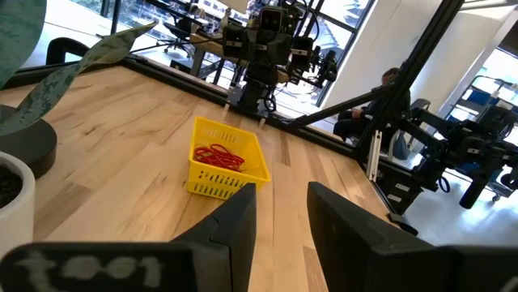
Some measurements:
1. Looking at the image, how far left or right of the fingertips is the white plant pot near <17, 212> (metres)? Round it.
0.17 metres left, approximately.
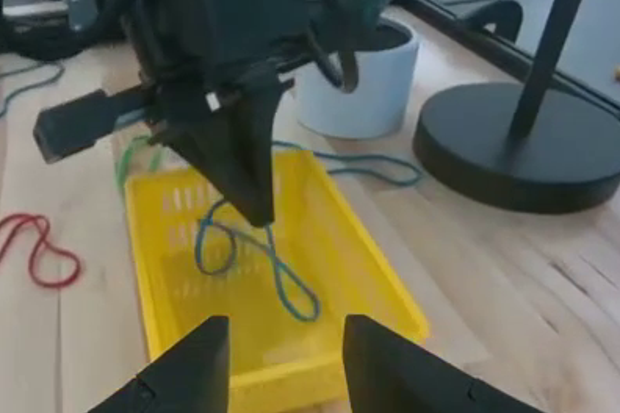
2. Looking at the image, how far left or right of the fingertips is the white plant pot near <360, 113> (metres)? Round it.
0.09 metres right, approximately.
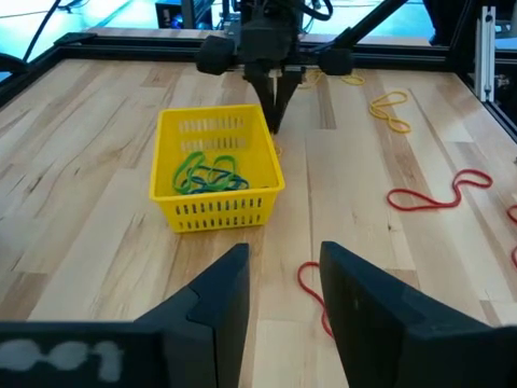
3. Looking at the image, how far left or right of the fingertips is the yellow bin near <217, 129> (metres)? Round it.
0.06 metres left, approximately.
